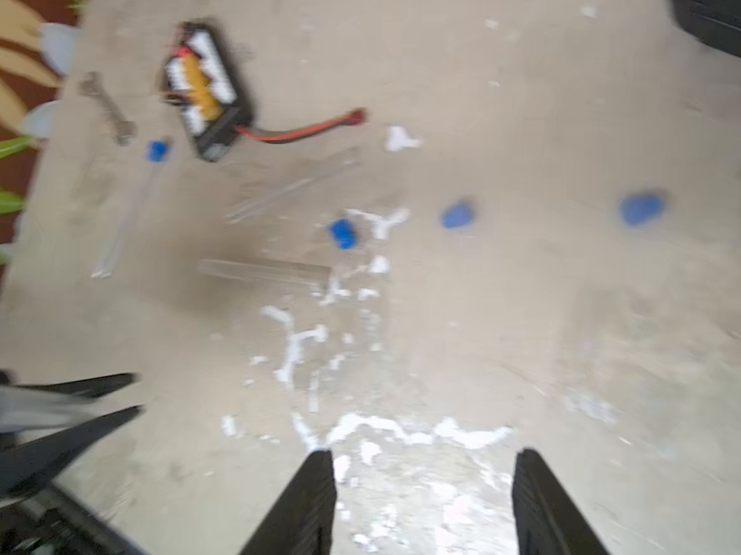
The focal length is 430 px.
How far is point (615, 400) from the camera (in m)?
0.26
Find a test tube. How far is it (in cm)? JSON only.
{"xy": [157, 150], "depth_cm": 46.5}
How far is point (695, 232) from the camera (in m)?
0.25
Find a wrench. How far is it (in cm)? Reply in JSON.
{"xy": [122, 129], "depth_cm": 51.6}
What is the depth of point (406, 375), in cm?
31.3
